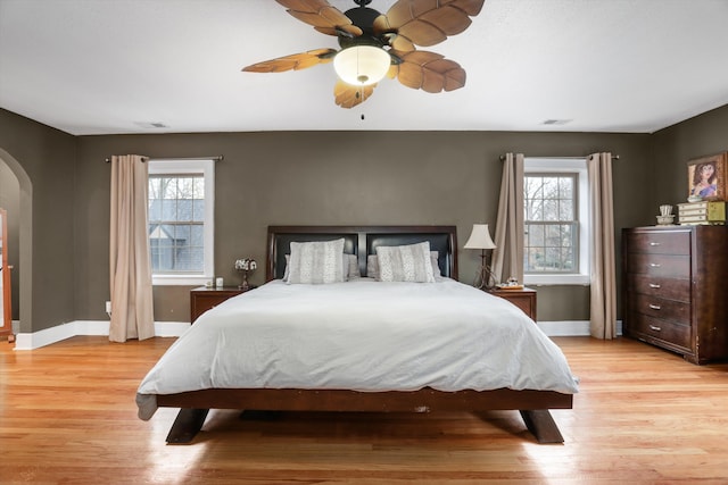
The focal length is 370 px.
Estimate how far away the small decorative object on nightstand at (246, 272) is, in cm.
412.5
